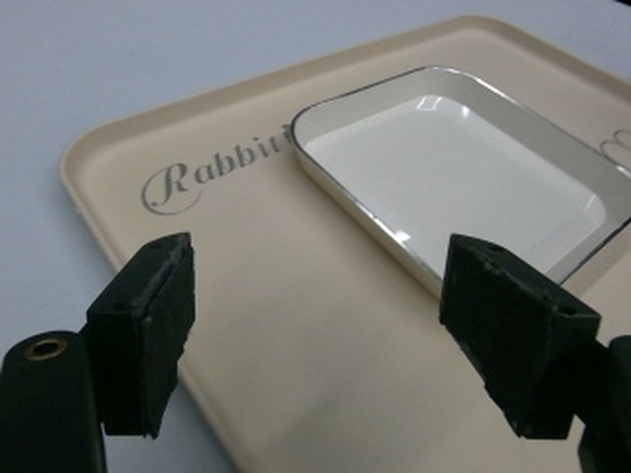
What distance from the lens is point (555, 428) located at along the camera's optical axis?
0.08m

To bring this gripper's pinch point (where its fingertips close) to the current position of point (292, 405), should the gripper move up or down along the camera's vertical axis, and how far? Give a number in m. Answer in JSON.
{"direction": "down", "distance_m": 0.056}

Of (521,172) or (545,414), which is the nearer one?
(545,414)

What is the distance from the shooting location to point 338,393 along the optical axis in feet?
0.55

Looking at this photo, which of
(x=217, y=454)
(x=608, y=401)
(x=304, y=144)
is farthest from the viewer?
(x=304, y=144)

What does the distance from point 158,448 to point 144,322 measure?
105 mm

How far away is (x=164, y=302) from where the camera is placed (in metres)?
0.08

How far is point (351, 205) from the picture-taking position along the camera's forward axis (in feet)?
0.73

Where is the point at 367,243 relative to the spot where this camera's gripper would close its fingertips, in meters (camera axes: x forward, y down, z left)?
(0.105, -0.004, -0.025)

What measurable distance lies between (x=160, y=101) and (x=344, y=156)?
0.13m

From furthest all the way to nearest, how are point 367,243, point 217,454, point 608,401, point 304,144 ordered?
point 304,144 > point 367,243 > point 217,454 > point 608,401

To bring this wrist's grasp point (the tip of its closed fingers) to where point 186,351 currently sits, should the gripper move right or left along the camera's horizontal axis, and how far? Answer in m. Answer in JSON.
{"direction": "left", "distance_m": 0.053}

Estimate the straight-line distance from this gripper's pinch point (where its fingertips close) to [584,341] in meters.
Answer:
0.06

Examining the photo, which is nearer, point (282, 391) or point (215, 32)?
point (282, 391)

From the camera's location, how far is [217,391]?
6.27 inches

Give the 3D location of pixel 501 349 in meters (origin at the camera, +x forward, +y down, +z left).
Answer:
(0.084, 0.022, -0.035)

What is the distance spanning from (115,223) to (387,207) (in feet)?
0.46

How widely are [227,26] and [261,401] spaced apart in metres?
0.31

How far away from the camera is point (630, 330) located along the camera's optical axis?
0.21 m

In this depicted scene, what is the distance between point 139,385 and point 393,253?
0.16 metres

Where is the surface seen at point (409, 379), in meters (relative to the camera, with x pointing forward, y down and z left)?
(0.175, 0.058, -0.037)

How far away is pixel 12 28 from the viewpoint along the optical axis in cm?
30.5

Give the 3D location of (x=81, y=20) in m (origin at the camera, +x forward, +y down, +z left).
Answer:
(0.327, -0.173, 0.187)

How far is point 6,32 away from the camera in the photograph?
30.0cm

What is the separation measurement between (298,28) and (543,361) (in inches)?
14.04

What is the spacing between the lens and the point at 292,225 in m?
0.22

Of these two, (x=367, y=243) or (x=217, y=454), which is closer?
(x=217, y=454)
